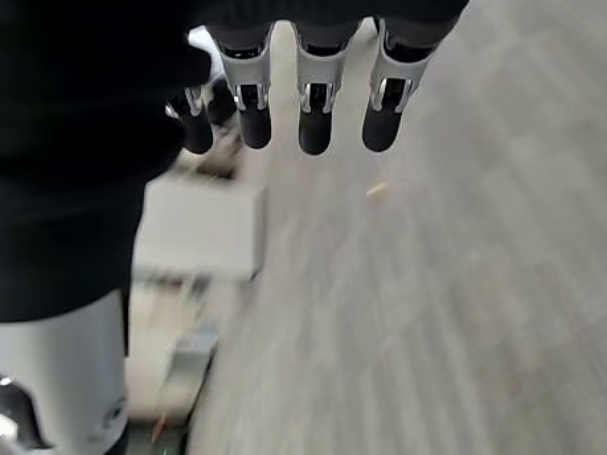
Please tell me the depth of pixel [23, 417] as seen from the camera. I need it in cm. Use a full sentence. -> The distance between the lens and pixel [23, 417] is 8.6 cm.
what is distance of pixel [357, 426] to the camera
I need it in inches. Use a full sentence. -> Looking through the camera, pixel [357, 426] is about 48.7 in away.
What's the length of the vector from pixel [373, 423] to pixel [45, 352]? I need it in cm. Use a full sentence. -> The segment joining pixel [373, 423] and pixel [45, 352] has a length of 123.8 cm.
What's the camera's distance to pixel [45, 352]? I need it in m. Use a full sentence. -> The estimated depth of pixel [45, 352] from the camera is 0.076 m.
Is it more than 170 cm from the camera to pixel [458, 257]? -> No
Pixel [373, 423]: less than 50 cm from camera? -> No
